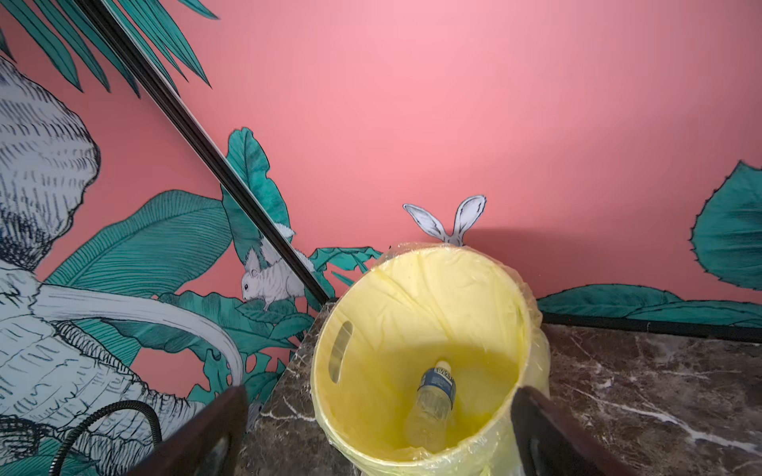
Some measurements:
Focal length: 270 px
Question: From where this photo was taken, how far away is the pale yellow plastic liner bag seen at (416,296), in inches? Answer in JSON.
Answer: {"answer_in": 16.8}

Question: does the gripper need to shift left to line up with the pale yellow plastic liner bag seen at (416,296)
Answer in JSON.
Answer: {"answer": false}

